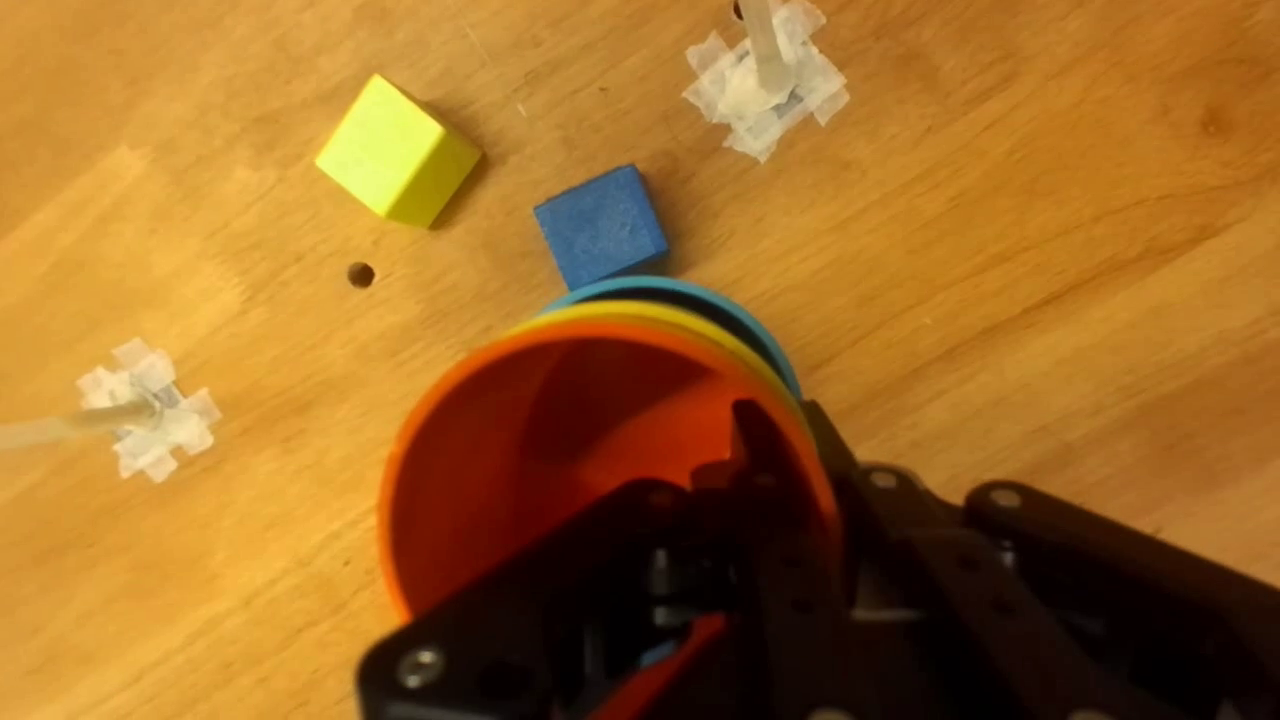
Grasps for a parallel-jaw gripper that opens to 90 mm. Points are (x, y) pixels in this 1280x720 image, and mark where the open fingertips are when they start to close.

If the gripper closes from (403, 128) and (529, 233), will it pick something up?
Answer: No

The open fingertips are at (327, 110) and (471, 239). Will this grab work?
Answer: Yes

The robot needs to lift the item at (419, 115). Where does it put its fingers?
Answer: [[324, 114], [495, 212]]

